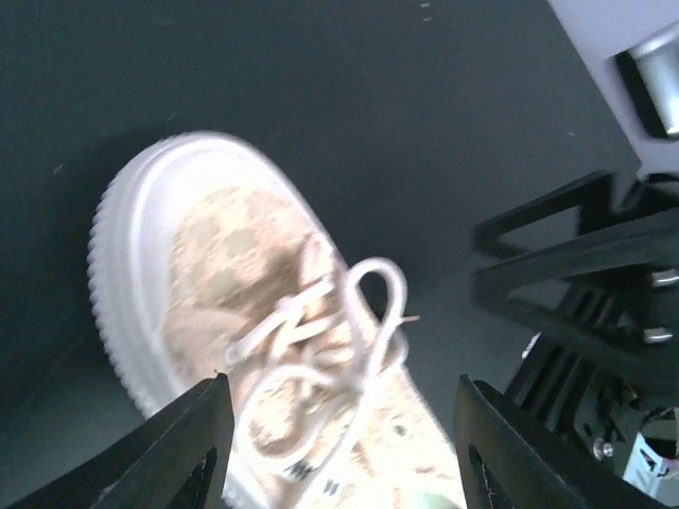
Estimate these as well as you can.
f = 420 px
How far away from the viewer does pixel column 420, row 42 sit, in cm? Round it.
33

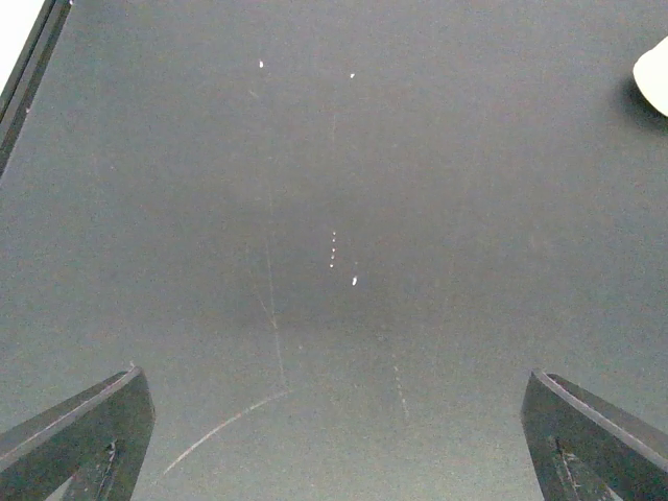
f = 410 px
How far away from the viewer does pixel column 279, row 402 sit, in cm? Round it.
26

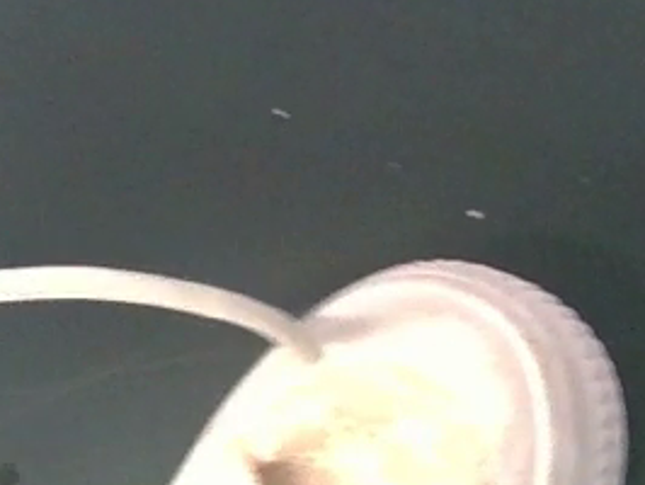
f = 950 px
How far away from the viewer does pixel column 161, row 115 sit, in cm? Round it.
33

